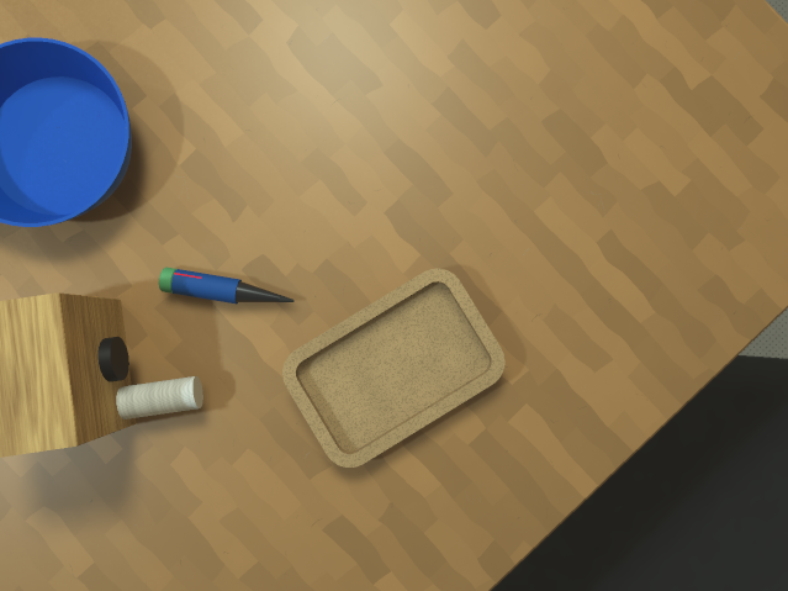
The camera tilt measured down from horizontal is 87°.
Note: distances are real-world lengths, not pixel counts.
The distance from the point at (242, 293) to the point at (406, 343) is 11.7 centimetres.
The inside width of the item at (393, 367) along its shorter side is 7.1 centimetres.
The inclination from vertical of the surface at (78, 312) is 0°.
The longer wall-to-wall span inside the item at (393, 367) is 11.9 centimetres.
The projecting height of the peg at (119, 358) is 0.8 centimetres.
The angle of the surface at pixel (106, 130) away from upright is 90°.
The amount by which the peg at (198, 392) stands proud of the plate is 5.0 centimetres.
